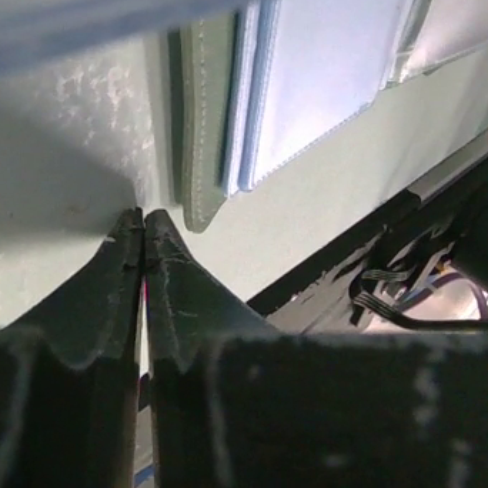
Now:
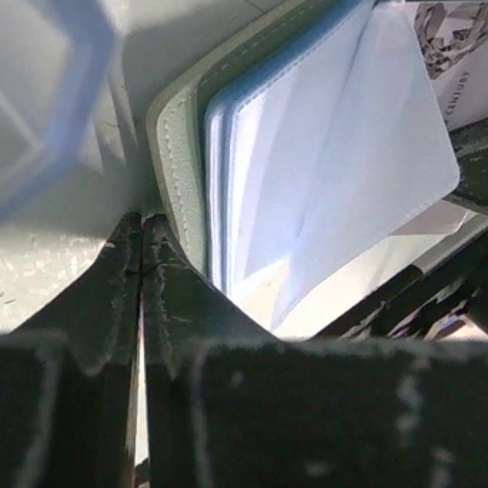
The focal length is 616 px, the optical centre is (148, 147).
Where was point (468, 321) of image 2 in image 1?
[458, 267]
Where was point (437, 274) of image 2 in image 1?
[430, 207]
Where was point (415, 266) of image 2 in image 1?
[414, 190]
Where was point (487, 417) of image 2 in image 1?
on the gripper
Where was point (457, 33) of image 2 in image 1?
out of view
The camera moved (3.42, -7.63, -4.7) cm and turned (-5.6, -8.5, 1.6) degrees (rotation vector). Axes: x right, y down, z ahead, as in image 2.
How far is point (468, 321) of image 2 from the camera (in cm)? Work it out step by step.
In image 1: (458, 267)
Lens distortion: small
With the camera's turn undone = (458, 267) rotated by (5.6, 8.5, -1.6) degrees = (580, 203)
Disparity in y = 203 - 321 = -118 px
Pixels from centre = 203 - 147 = 56 px
Depth = (focal length * move down - pixels from centre * move ahead) / disparity = (616 * (-7.63) - 56 * (-4.7)) / (-118) = (-4700.08 - (-263.2)) / (-118) = -4436.88 / (-118) = 37.6 cm
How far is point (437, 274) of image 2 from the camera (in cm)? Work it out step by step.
In image 1: (430, 207)
Lens distortion: small
With the camera's turn undone = (430, 207) rotated by (5.6, 8.5, -1.6) degrees = (549, 139)
Disparity in y = 139 - 274 = -135 px
Pixels from centre = 139 - 147 = -8 px
Depth = (focal length * move down - pixels from centre * move ahead) / disparity = (616 * (-7.63) - (-8) * (-4.7)) / (-135) = (-4700.08 - 37.6) / (-135) = -4737.68 / (-135) = 35.1 cm
